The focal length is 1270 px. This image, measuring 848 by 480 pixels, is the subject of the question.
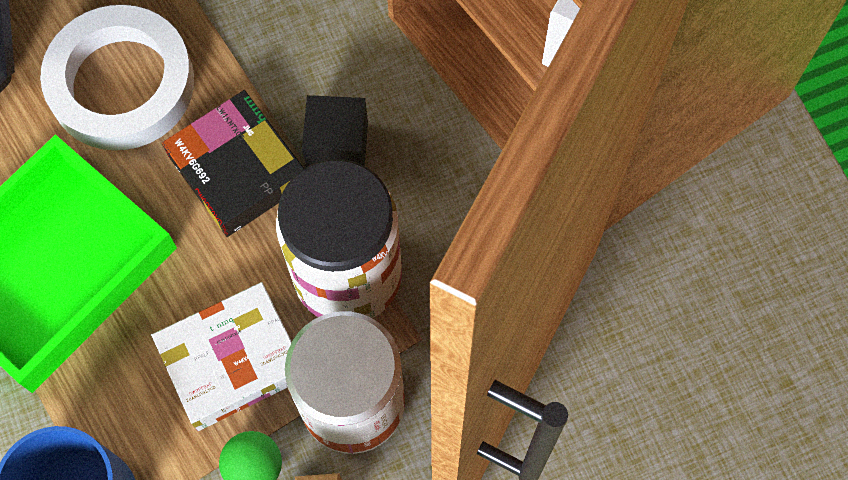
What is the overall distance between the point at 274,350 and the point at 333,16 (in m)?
0.287

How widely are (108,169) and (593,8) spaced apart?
2.169ft

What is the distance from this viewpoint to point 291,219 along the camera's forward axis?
81.0cm

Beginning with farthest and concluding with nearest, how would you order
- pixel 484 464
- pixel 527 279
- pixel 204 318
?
pixel 204 318, pixel 484 464, pixel 527 279

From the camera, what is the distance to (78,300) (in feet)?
3.045

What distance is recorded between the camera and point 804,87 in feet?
6.541

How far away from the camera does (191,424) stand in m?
0.900

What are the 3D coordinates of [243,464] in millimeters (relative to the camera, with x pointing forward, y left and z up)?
(847, 121, -150)

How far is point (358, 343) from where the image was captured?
2.641ft

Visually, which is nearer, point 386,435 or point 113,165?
point 386,435

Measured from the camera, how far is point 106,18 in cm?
98.3

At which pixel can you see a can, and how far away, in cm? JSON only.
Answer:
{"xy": [346, 381], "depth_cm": 79.7}

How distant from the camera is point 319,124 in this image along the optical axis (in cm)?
93.0

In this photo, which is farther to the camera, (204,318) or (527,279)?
(204,318)

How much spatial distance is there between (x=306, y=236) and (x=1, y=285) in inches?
10.63

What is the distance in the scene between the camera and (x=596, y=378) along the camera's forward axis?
911 millimetres

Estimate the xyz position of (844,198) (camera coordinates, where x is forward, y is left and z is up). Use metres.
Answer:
(0.957, -0.318, 0.031)

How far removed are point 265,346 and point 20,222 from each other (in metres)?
0.219
